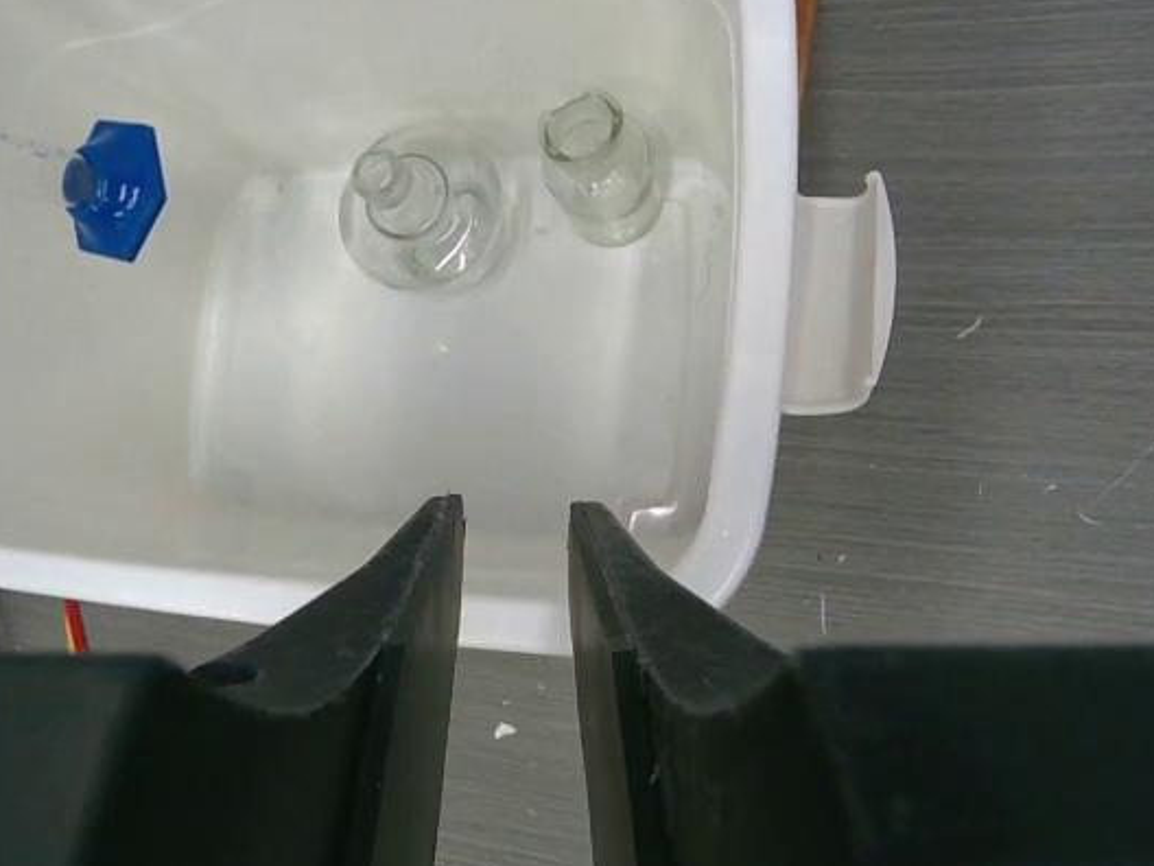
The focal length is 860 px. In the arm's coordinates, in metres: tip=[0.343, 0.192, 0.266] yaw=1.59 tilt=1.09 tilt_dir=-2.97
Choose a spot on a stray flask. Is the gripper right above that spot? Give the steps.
Stray flask: at (597, 171)
Going straight down, the gripper lands at: (683, 561)
Gap right in the image ≈ -0.018 m
Gap up in the image ≈ 0.150 m
Image right, in the arm's axes = (cos(yaw), sin(yaw)) = (cos(1.59), sin(1.59)) = (-0.019, 1.000)
Image up, in the arm's axes = (-sin(yaw), cos(yaw)) = (-1.000, -0.019)
Move = gap right * image right + gap up * image up = -0.018 * (-0.019, 1.000) + 0.150 * (-1.000, -0.019) = (-0.150, -0.021) m
New position = tip + move = (0.343, 0.192) + (-0.150, -0.021) = (0.193, 0.171) m
Distance to move = sqrt((-0.150)^2 + (-0.021)^2) = 0.151 m
Lined up (within 0.02 m)? 0.151 >= 0.02, so no
